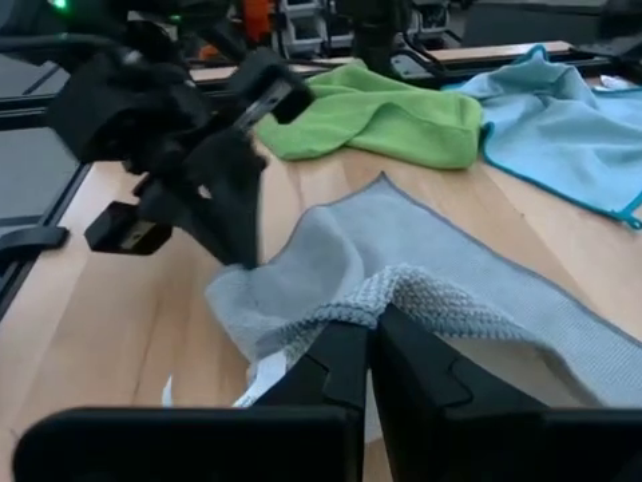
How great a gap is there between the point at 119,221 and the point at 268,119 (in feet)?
0.89

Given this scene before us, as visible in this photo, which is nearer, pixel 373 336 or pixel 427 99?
pixel 373 336

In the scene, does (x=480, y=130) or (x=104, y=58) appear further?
(x=480, y=130)

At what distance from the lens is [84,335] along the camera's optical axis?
0.30 metres

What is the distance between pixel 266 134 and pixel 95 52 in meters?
0.25

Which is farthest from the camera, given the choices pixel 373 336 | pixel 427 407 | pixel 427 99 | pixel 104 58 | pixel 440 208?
pixel 427 99

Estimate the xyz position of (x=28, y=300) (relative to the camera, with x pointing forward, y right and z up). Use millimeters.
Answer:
(326, -221, -45)

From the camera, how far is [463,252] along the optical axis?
0.34m

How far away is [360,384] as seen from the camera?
6.4cm

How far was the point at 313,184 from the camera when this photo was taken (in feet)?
1.43

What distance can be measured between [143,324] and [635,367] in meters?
0.32

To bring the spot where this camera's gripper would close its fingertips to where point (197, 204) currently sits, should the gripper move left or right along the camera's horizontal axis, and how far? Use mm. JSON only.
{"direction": "left", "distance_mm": 89}

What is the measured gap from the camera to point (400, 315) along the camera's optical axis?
0.10m

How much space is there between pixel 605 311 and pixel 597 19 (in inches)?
77.00

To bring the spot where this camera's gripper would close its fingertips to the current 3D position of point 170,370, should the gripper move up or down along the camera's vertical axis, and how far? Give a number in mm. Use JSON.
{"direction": "down", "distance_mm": 62}

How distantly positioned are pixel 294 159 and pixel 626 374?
0.35 m

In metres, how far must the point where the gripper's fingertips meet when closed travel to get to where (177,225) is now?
0.20

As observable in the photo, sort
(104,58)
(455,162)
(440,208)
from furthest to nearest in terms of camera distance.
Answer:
1. (455,162)
2. (440,208)
3. (104,58)

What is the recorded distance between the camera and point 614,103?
0.53 m

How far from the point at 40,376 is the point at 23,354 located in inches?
1.09

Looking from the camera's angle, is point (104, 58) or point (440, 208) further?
point (440, 208)

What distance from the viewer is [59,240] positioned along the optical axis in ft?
1.22

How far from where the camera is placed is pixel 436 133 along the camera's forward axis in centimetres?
45.3

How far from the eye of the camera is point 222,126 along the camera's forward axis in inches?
10.68

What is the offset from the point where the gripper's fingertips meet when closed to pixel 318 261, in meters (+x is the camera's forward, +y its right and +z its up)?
(0.205, -0.013, 0.004)

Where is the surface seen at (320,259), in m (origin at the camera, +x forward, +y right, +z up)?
(0.316, -0.001, -0.013)

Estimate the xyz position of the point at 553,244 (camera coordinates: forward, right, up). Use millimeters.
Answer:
(349, 188, -3)
